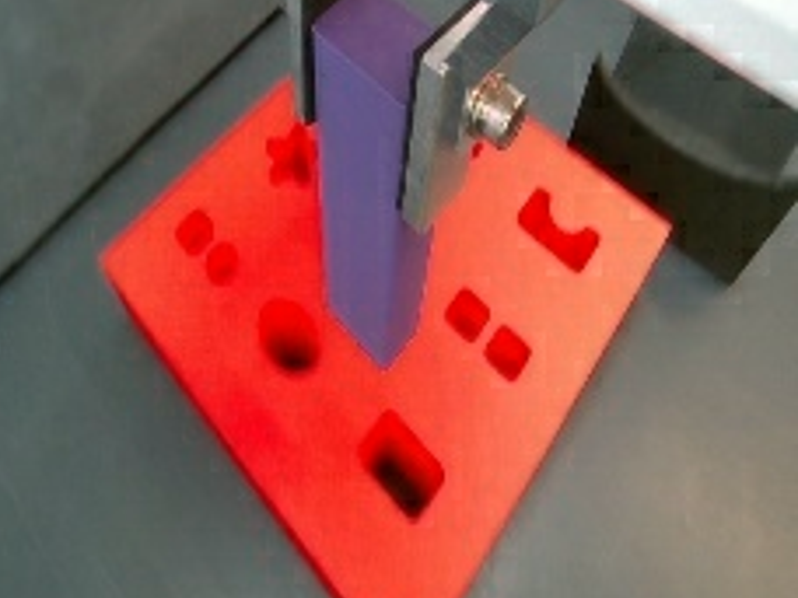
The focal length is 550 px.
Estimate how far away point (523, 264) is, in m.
0.293
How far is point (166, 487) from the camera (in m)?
0.299
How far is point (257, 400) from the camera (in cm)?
26.7
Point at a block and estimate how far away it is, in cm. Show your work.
Location: (306, 424)
Endpoints: (141, 214), (546, 449)
Size in the image = sqrt((546 - 141)^2 + (449 - 214)^2) = 468 px
Real size: about 23.7 cm
Distance = focal length * real size / size in the image = 550 * 23.7 / 468 = 27.9 cm
